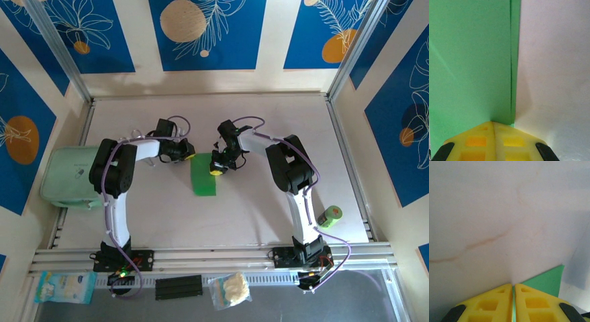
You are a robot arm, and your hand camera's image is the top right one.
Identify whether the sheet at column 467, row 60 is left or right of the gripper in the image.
Left.
